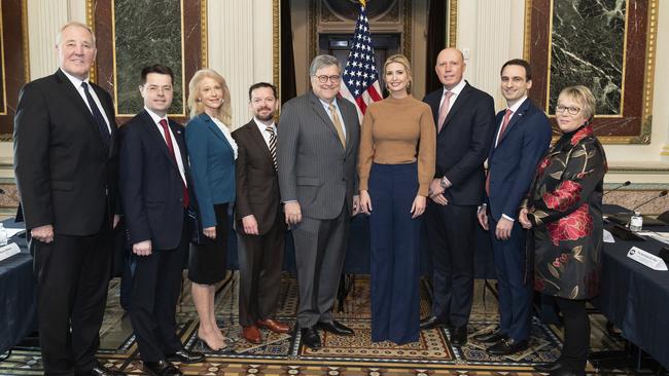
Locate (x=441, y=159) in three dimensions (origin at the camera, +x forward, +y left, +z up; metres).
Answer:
(3.17, -0.61, 0.16)

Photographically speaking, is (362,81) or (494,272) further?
(362,81)

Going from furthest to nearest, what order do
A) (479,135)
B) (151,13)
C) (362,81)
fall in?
(151,13) → (362,81) → (479,135)

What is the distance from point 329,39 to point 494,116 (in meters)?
5.67

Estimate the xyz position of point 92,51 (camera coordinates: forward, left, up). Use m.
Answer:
(2.45, 1.07, 0.60)

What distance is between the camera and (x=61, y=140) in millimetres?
2312

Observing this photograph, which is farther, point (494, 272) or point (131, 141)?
point (494, 272)

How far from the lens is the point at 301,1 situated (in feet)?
26.8

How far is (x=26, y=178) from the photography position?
224 centimetres

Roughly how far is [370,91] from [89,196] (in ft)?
9.64

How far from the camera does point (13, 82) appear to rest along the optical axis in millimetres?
5828

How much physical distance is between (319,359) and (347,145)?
3.87ft

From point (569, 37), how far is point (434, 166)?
11.4 ft

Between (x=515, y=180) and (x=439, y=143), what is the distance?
1.60 feet

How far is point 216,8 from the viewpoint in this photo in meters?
5.80

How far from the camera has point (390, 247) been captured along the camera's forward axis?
122 inches

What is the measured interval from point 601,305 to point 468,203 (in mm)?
850

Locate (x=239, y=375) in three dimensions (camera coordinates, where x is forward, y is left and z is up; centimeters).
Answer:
(281, 48, -95)

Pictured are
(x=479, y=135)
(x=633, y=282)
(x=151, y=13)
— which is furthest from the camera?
(x=151, y=13)

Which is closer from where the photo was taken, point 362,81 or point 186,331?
point 186,331

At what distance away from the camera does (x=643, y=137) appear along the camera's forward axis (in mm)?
5754

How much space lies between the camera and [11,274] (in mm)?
2441

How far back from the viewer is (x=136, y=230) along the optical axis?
249 centimetres
